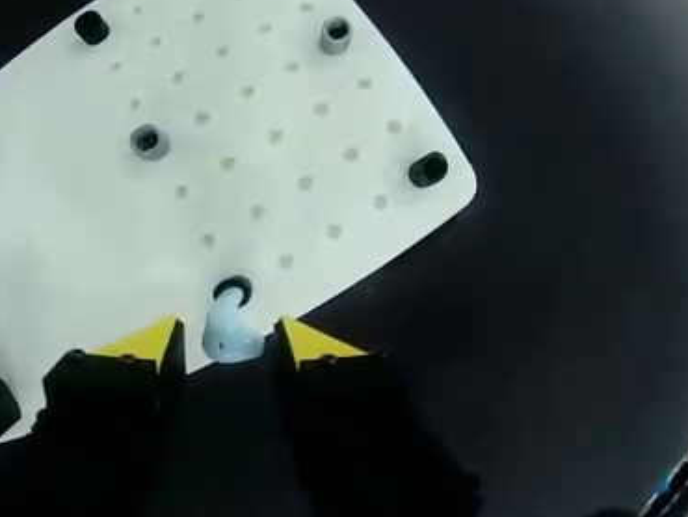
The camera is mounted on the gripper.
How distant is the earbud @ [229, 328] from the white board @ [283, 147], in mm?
~69 mm
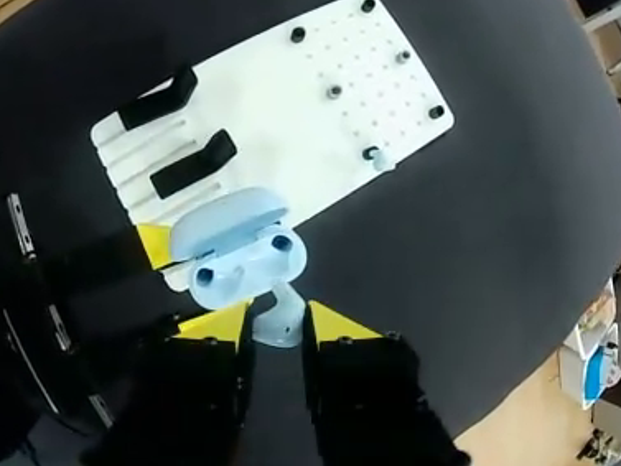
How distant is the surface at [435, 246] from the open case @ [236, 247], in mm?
~231 mm
